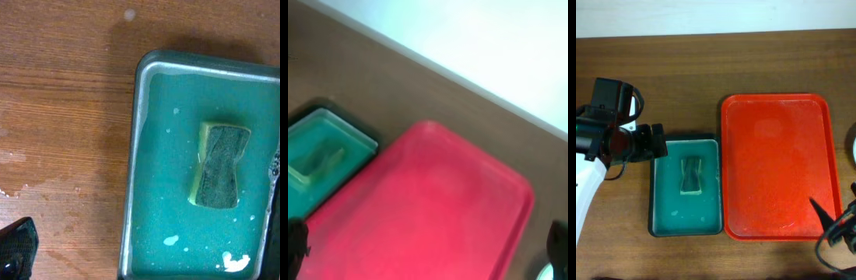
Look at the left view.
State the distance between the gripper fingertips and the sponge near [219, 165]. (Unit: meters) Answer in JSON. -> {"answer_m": 0.196}
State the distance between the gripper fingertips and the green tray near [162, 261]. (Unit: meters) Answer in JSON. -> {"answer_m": 0.234}
